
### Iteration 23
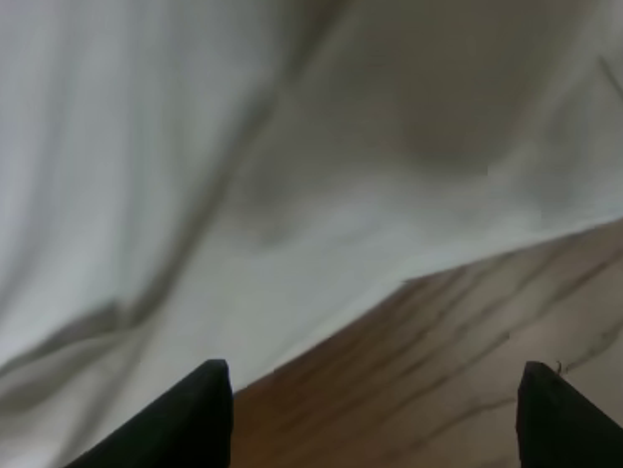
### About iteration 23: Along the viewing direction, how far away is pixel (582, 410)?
3.0 inches

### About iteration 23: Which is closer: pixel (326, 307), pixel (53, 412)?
pixel (326, 307)


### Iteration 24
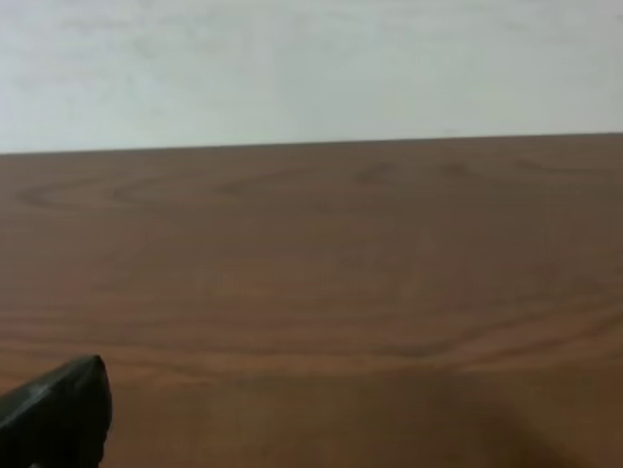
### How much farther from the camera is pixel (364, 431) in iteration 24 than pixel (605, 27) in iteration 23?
7.4 inches

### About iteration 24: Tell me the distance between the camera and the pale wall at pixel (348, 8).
21.0 inches

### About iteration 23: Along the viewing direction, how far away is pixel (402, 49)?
4.9 inches

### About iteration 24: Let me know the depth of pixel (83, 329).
15.1 inches

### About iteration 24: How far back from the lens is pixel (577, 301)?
14.0 inches

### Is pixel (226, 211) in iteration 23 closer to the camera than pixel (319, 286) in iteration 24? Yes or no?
yes

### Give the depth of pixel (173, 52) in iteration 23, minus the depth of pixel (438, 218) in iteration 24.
-12.4 inches

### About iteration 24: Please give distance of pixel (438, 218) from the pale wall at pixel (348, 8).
9.3 inches

